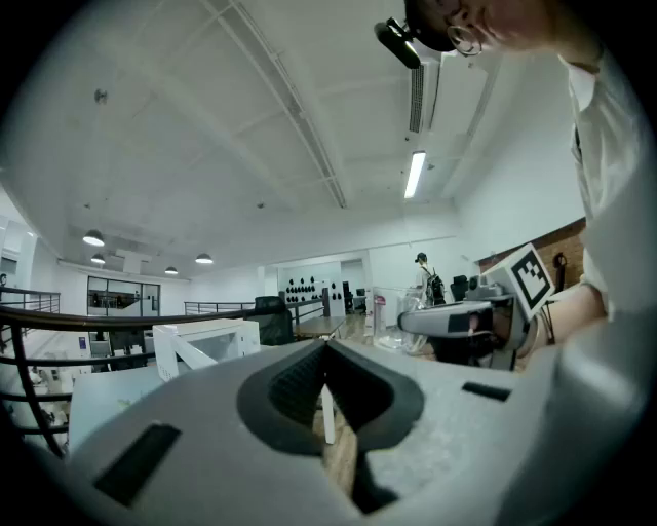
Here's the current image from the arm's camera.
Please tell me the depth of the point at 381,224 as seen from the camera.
Roughly 146.5 inches
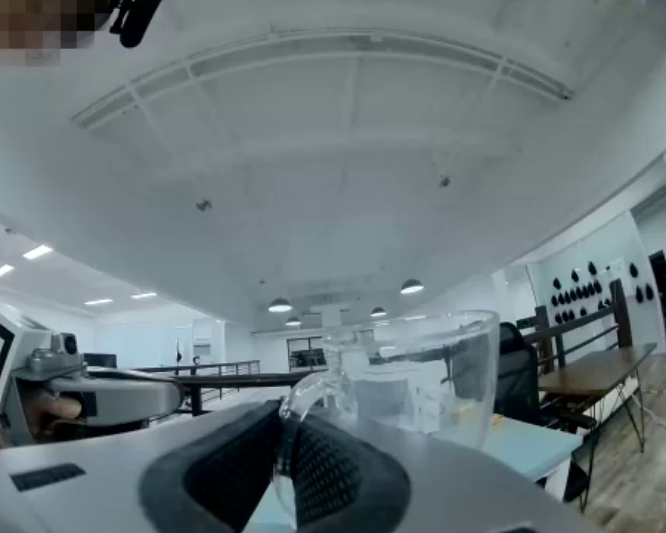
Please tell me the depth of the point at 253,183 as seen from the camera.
Roughly 112.9 inches
